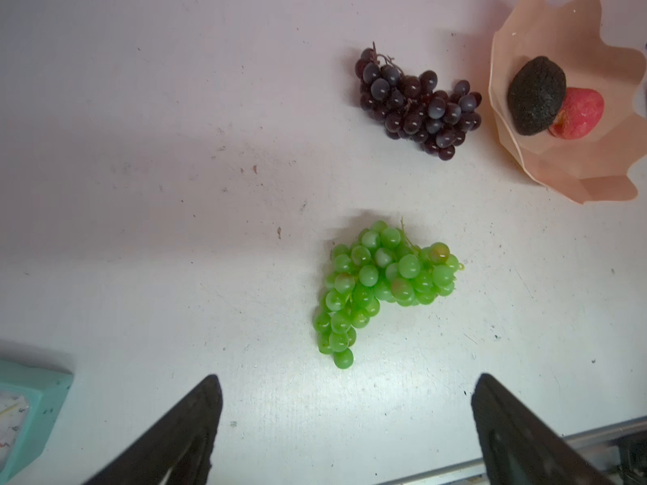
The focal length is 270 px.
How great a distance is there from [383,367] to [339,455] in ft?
0.284

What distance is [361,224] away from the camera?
0.951 feet

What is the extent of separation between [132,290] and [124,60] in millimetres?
198

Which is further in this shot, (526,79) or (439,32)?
(439,32)

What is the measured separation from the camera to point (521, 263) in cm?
32.4

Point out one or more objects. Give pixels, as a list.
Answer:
- teal alarm clock [1, 415]

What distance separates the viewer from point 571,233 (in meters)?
0.346

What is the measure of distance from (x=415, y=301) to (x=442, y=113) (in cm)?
17.6

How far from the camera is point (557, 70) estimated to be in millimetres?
307

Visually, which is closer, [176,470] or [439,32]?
[176,470]

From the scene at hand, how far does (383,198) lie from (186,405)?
256 mm

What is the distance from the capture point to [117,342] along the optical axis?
0.239 m

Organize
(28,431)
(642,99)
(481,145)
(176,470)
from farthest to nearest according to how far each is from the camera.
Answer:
(642,99), (481,145), (28,431), (176,470)

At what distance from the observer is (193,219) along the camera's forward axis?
260mm

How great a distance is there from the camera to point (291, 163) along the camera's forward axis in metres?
0.282

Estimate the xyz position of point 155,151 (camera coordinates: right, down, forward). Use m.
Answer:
(-0.152, -0.078, 0.260)

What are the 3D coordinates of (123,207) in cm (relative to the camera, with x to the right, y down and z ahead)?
(-17.3, -2.9, 25.0)

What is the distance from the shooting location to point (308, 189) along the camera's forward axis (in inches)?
11.13
